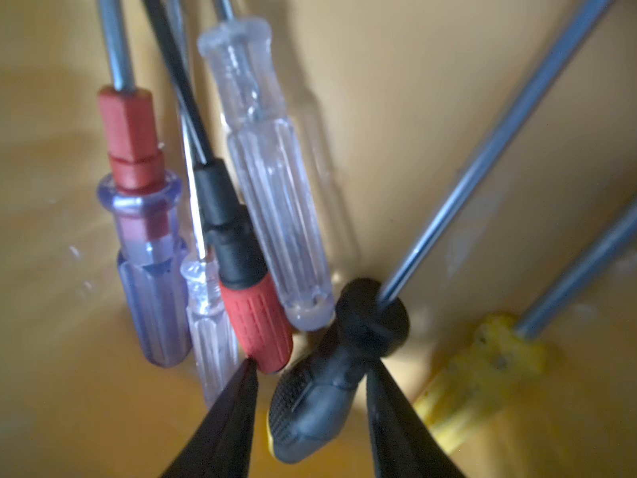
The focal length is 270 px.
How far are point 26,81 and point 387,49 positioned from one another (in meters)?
0.09

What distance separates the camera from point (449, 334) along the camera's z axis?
0.328 feet

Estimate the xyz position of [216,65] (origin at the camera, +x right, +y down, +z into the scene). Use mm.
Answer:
(-24, -37, 60)

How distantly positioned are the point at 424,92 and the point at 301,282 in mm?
57

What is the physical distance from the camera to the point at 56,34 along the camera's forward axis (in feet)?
0.20

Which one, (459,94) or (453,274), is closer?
(459,94)

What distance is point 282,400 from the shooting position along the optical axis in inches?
3.87

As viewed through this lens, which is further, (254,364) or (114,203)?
(254,364)

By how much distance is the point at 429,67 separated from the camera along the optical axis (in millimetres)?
63

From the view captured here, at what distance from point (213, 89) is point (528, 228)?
0.310 feet

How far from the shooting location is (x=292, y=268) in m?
0.08

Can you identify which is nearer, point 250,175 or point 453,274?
point 250,175

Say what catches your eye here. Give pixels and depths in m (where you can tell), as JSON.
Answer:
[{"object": "red-grip screwdriver", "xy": [256, 327], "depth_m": 0.089}, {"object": "yellow-handled screwdriver", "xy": [481, 372]}, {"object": "black-handled screwdriver", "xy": [307, 413], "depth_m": 0.093}]

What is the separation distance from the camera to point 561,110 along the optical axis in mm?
63

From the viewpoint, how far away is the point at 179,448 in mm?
108

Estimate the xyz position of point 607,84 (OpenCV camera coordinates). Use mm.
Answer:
(61, -30, 59)

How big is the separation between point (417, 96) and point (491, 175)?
0.03 metres

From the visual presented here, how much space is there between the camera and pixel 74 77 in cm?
6.7
